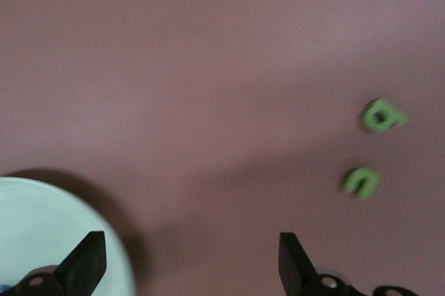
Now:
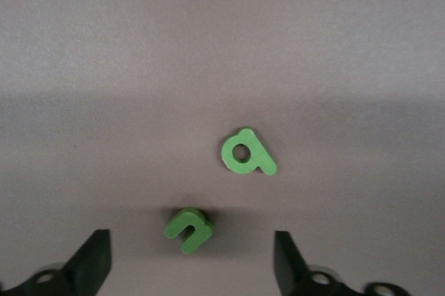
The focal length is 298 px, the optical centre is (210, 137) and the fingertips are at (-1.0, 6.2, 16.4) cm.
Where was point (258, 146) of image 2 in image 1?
[389, 108]
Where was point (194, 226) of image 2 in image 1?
[365, 177]
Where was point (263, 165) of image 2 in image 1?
[397, 119]
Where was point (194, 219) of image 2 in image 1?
[365, 171]
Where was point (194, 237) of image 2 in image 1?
[368, 185]
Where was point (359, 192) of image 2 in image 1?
out of view
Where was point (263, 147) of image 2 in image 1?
[393, 106]
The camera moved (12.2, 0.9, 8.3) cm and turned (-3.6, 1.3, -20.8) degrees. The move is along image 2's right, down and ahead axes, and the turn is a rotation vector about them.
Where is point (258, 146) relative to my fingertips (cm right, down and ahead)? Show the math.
In image 1: (389, 108)
Lens distortion: small
Corrected for the turn = (389, 108) rotated by (3.6, -1.3, 20.8) degrees = (382, 154)
Parallax in x = 382 - 258 = 124 px
Pixels from centre = 382 - 210 = 172 px
Depth = (focal length · move right - pixels from centre · move ahead) / parallax = (298 · 12.2 - 172 · 8.3) / 124 = (3635.6 - 1427.6) / 124 = 2208 / 124 = 17.8 cm
Right of the camera = (x - centre x) · depth / focal length = (258 - 210) · 17.8 / 298 = 2.9 cm
Down from the camera = (y - centre y) · depth / focal length = (146 - 137) · 17.8 / 298 = 0.5 cm
Offset = (right, down, depth) - fingertips = (2.9, 0.5, 17.8) - (-1.0, 6.2, 16.4) = (3.9, -5.7, 1.4) cm
If I closed now, would that point be between the fingertips? no
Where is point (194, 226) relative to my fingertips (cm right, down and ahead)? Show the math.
In image 1: (365, 177)
Lens distortion: small
Corrected for the turn = (365, 177) rotated by (3.6, -1.3, 20.8) degrees = (335, 208)
Parallax in x = 335 - 194 = 141 px
Pixels from centre = 335 - 210 = 125 px
Depth = (focal length · move right - pixels from centre · move ahead) / parallax = (298 · 12.2 - 125 · 8.3) / 141 = (3635.6 - 1037.5) / 141 = 2598.1 / 141 = 18.4 cm
Right of the camera = (x - centre x) · depth / focal length = (194 - 210) · 18.4 / 298 = -1.0 cm
Down from the camera = (y - centre y) · depth / focal length = (226 - 137) · 18.4 / 298 = 5.5 cm
Offset = (right, down, depth) - fingertips = (-1.0, 5.5, 18.4) - (-1.0, 6.2, 16.4) = (0.0, -0.7, 2.0) cm
If I closed now, would that point be between the fingertips? no
